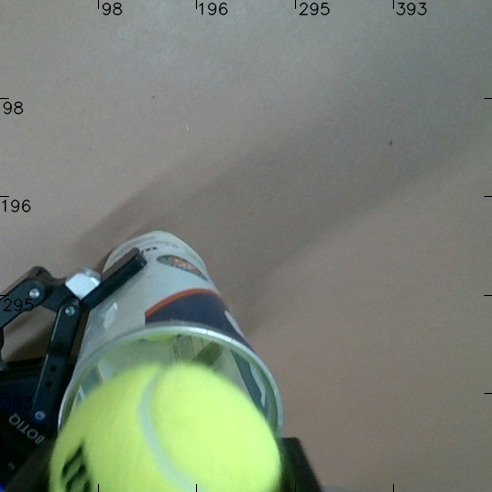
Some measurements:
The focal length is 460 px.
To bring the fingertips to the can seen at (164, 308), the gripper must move 0.3 cm left, 4.9 cm up and 2.2 cm forward.
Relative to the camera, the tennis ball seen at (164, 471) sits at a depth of 11.4 cm.
